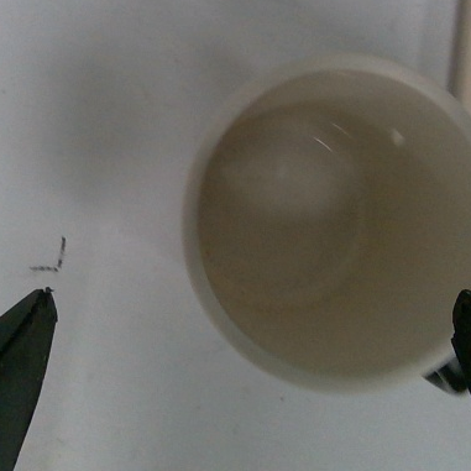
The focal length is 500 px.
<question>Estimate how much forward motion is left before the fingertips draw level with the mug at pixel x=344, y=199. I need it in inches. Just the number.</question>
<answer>4.3</answer>
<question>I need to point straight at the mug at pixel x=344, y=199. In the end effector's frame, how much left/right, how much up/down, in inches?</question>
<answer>right 2.2, down 1.9</answer>
